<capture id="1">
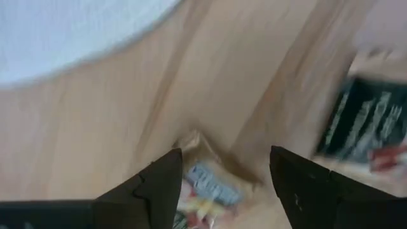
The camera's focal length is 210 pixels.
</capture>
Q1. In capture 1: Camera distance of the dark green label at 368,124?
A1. 10.2 centimeters

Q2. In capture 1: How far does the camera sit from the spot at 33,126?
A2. 12.9 centimeters

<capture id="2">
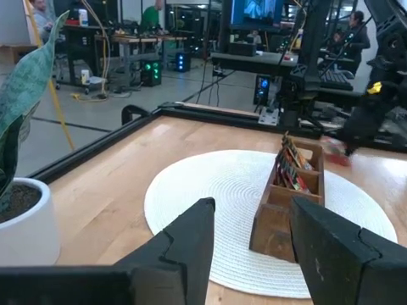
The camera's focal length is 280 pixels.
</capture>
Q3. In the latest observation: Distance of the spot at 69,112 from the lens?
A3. 303.6 centimeters

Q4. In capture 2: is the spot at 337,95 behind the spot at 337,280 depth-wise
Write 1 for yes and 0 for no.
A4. 1

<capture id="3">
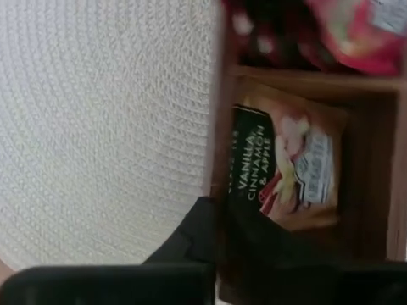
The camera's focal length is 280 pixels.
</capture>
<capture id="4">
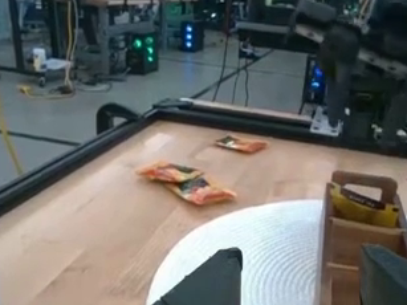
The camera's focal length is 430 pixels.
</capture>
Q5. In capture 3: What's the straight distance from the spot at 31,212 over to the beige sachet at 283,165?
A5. 14.0 centimeters

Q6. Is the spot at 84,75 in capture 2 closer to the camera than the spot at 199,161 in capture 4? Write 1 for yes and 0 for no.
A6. 0

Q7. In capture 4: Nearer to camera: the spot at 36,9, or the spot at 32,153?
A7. the spot at 32,153

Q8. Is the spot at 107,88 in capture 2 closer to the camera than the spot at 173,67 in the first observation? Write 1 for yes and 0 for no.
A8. 0

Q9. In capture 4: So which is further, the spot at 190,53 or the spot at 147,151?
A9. the spot at 190,53

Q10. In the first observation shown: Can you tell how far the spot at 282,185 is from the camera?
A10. 9.0 centimeters

